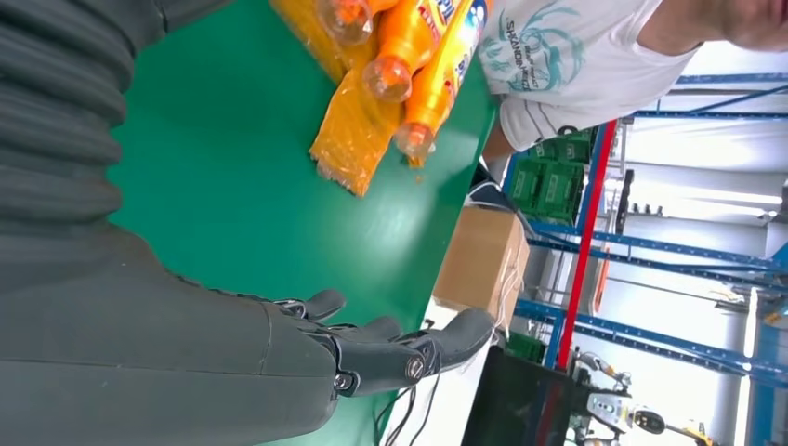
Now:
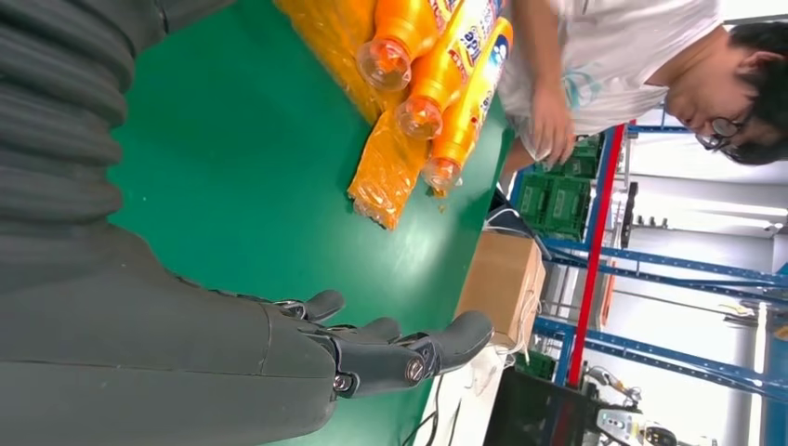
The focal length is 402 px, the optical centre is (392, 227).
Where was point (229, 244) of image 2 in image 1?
[174, 197]
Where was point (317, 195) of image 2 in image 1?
[275, 153]
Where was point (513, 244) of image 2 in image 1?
[495, 219]
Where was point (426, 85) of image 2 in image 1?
[396, 44]
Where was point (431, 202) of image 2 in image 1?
[407, 172]
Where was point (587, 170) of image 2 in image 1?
[581, 154]
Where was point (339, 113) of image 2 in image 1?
[299, 68]
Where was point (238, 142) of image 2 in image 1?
[181, 88]
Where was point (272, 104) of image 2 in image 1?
[220, 51]
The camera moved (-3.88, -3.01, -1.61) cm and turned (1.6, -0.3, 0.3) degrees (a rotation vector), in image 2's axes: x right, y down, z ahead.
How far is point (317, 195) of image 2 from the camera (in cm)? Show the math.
In image 1: (275, 153)
Lens distortion: small
Without the rotation = (275, 153) rotated by (-1.6, 0.3, -0.3) degrees = (277, 165)
Disparity in x = 277 - 317 = -40 px
Pixels from centre = 277 - 392 = -115 px
Depth = (focal length * move right - pixels from centre * move ahead) / disparity = (402 * (-3.88) - (-115) * (-1.61)) / (-40) = (-1559.76 - 185.15) / (-40) = -1744.91 / (-40) = 43.6 cm
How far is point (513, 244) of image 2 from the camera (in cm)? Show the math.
In image 1: (495, 219)
Lens distortion: small
Without the rotation = (495, 219) rotated by (-1.6, 0.3, -0.3) degrees = (497, 230)
Disparity in x = 497 - 513 = -16 px
Pixels from centre = 497 - 392 = 105 px
Depth = (focal length * move right - pixels from centre * move ahead) / disparity = (402 * (-3.88) - 105 * (-1.61)) / (-16) = (-1559.76 - (-169.05)) / (-16) = -1390.71 / (-16) = 86.9 cm
